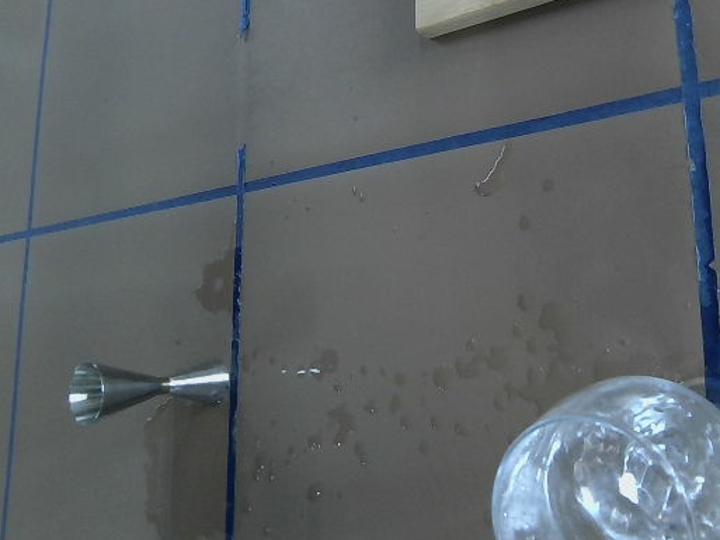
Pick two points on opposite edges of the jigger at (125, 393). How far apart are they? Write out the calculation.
Real span ≈ 12.4 cm
Opposite edges: (69, 393), (226, 393)
Span in pixels = 226 - 69 = 157 px
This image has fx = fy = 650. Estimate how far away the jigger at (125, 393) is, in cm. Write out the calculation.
Distance from the camera = focal length * real span / span in pixels = 650 * 12.4 / 157 = 51.3 cm
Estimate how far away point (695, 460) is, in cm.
22.8
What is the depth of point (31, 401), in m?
0.761
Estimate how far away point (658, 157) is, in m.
0.390
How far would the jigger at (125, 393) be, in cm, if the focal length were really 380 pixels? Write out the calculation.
Distance from the camera = focal length * real span / span in pixels = 380 * 12.4 / 157 = 30.0 cm
